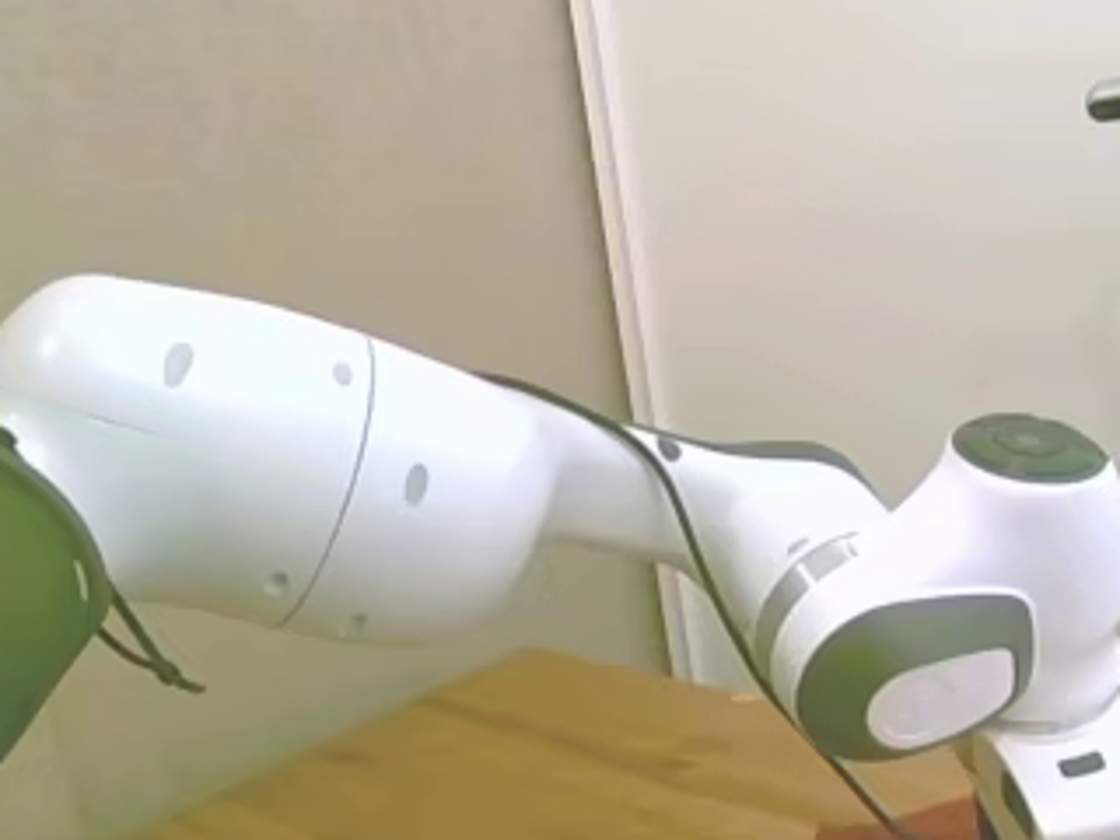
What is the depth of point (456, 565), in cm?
46.5
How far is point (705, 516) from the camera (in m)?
0.652
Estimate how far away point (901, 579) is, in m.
0.578
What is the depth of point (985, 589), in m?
0.584
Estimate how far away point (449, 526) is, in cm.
45.8
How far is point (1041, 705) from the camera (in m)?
0.633
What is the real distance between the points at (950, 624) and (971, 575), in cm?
2.5
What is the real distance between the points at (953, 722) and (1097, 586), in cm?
8.8
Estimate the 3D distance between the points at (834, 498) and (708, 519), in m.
0.061
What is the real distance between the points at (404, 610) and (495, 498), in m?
0.049
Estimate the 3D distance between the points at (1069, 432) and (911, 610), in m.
0.113
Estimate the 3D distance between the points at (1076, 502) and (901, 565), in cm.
7.9
